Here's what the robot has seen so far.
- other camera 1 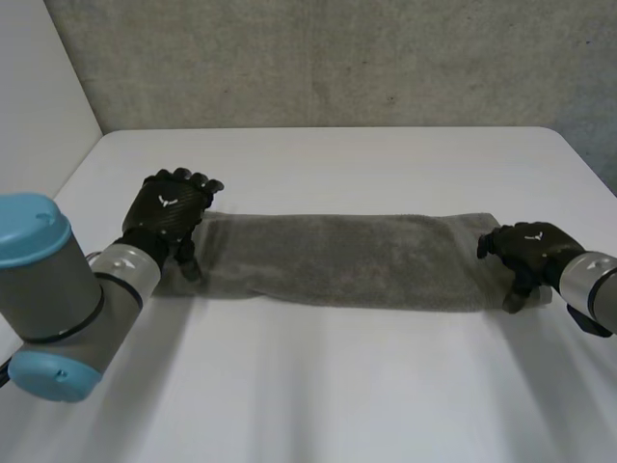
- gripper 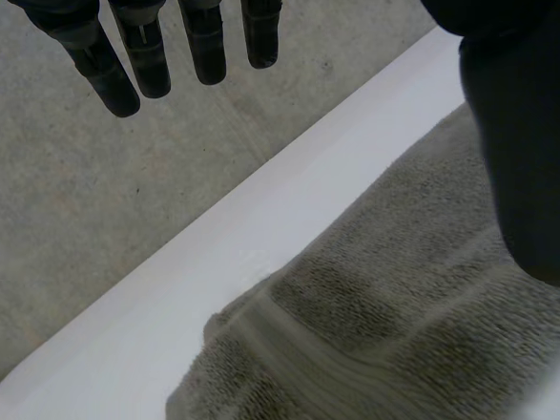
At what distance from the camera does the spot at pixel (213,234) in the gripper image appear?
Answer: 529 millimetres
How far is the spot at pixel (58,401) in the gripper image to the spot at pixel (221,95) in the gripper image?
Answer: 496 millimetres
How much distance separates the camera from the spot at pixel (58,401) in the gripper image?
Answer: 392 millimetres
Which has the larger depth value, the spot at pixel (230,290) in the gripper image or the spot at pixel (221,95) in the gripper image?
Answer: the spot at pixel (221,95) in the gripper image
